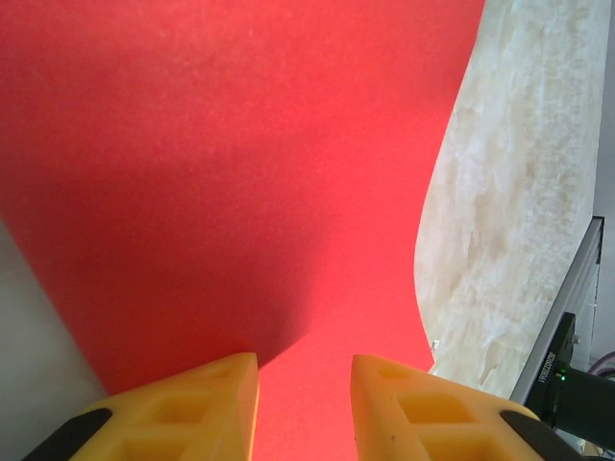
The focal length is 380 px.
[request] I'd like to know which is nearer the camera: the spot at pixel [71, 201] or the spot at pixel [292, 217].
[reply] the spot at pixel [71, 201]
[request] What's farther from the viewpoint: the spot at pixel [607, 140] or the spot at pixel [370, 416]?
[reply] the spot at pixel [607, 140]
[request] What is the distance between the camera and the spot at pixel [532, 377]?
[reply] approx. 34.0 cm
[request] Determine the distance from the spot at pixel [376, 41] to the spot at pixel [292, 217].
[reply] approx. 6.2 cm
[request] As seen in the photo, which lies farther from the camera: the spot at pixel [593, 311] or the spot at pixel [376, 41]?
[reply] the spot at pixel [593, 311]
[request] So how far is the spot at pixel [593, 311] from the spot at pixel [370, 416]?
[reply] approx. 72.4 cm
